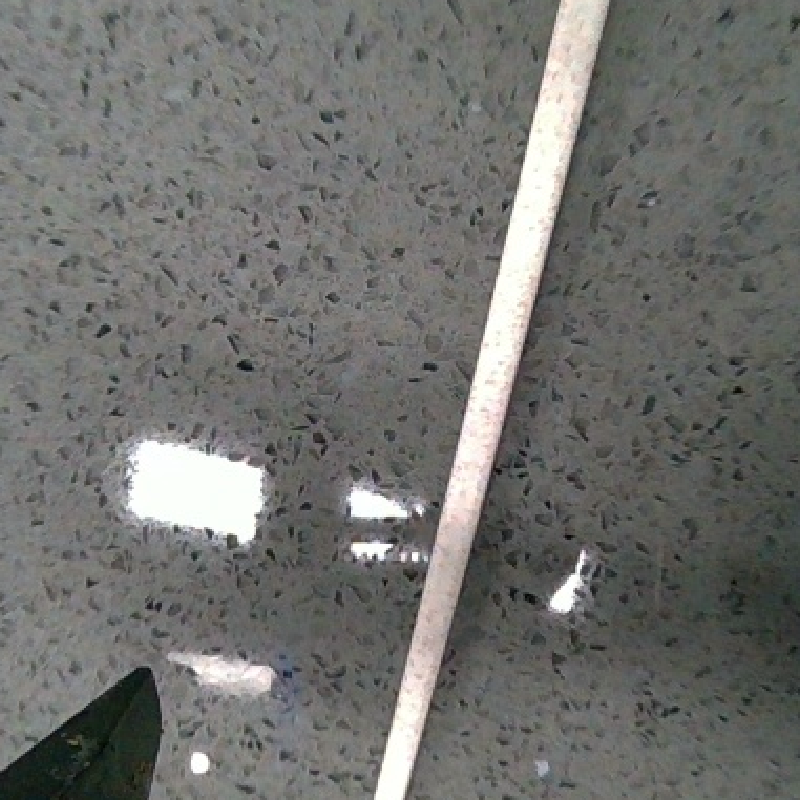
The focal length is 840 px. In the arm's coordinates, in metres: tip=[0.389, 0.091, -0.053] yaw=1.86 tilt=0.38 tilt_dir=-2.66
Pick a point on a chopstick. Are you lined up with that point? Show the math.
Chopstick: pixel (477, 450)
Spot straight below the gripper: (485, 588)
Error right in the image ≈ -0.002 m
Error up in the image ≈ 0.025 m
Image right, in the arm's axes = (cos(yaw), sin(yaw)) = (cos(1.86), sin(1.86)) = (-0.285, 0.958)
Image up, in the arm's axes = (-sin(yaw), cos(yaw)) = (-0.958, -0.285)
Move = error right × image right + error up × image up = -0.002 × (-0.285, 0.958) + 0.025 × (-0.958, -0.285) = (-0.023, -0.009) m
Goal = tip + move = (0.389, 0.091) + (-0.023, -0.009) = (0.366, 0.082) m
Length of the move = √((-0.023)² + (-0.009)²) = 0.025 m
Lined up (within 0.02 m)? 0.025 ≥ 0.02, so no
